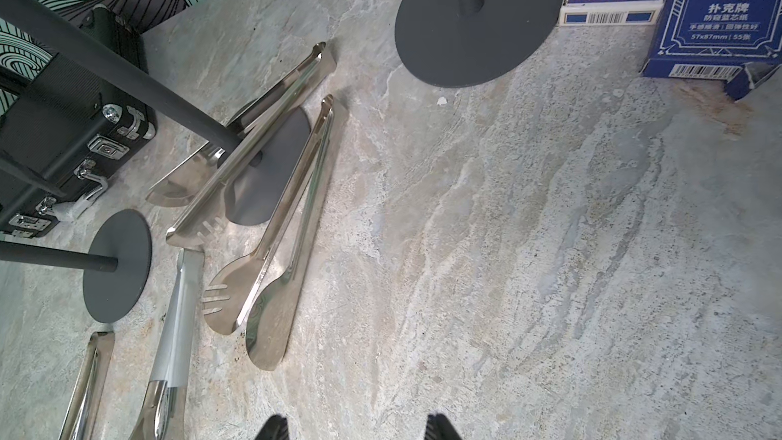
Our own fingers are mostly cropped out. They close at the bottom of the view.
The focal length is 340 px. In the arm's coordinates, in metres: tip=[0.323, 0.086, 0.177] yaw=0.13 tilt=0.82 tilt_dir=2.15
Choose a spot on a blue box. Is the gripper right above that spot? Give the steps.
Blue box: pixel (728, 17)
Where the gripper would land: (450, 375)
Offset right in the image ≈ 0.183 m
Offset up in the image ≈ 0.206 m
Image right, in the arm's axes = (cos(yaw), sin(yaw)) = (cos(0.13), sin(0.13)) = (0.992, 0.130)
Image up, in the arm's axes = (-sin(yaw), cos(yaw)) = (-0.130, 0.992)
Move = offset right × image right + offset up × image up = 0.183 × (0.992, 0.130) + 0.206 × (-0.130, 0.992) = (0.155, 0.228) m
Goal = tip + move = (0.323, 0.086) + (0.155, 0.228) = (0.478, 0.314) m
Distance to move = √(0.155² + 0.228²) = 0.276 m
Lined up (within 0.02 m)? 0.276 ≥ 0.02, so no
